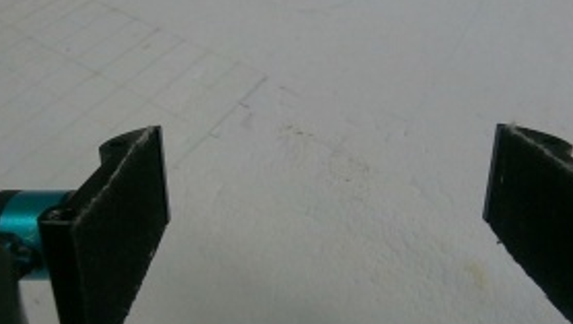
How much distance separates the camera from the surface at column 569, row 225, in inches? 3.1 inches.
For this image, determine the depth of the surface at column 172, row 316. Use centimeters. 15.6 centimeters.
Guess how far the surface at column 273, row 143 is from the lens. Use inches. 8.1 inches.
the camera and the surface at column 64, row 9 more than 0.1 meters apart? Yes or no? Yes.
